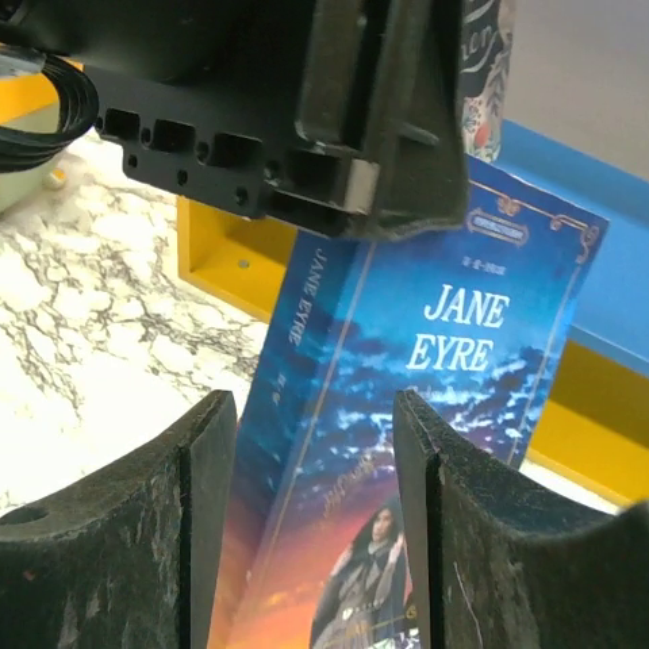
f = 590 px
the blue book left or right of hand: Right
